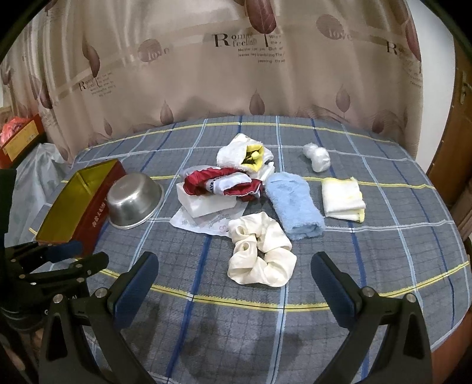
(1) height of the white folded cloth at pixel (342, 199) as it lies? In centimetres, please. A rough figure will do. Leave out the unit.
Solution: 3
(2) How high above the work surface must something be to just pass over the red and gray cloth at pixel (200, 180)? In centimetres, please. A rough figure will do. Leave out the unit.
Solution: 8
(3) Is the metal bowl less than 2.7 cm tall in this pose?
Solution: no
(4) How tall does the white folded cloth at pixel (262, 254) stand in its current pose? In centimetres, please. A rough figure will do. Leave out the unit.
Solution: 3
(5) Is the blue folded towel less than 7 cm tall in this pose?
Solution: yes
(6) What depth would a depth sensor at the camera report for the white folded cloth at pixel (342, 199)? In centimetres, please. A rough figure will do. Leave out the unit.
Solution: 24
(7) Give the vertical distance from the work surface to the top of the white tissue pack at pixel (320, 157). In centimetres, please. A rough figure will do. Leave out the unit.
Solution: 3
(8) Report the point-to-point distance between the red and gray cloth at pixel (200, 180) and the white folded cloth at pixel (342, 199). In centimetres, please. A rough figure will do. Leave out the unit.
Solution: 21
